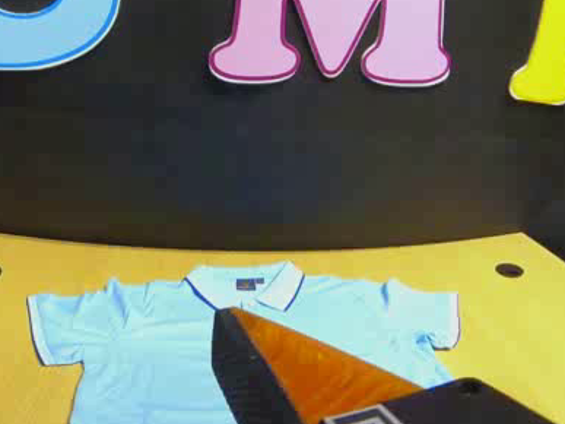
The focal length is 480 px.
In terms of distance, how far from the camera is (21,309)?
511 millimetres

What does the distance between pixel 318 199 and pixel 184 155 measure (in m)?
0.216

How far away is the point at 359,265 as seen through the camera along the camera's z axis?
29.78 inches

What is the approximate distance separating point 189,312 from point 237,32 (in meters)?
0.392

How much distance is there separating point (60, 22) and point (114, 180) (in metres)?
0.256

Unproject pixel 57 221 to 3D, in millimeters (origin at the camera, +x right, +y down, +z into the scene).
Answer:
(-333, 25, 659)

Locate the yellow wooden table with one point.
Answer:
(546, 360)

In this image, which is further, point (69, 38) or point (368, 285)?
point (368, 285)

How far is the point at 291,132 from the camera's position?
2.041 ft

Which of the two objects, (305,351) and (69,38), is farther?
(69,38)

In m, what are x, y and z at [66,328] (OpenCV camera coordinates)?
(-0.237, 0.166, 0.503)

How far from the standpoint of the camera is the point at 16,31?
0.451 metres

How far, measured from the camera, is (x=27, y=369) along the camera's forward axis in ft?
1.385

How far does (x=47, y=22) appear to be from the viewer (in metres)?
0.456

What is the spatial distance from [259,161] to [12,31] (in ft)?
1.226

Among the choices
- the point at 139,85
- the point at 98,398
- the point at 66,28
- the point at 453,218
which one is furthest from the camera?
the point at 453,218

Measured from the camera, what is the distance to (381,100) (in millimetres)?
628

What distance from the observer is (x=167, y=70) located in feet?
1.746
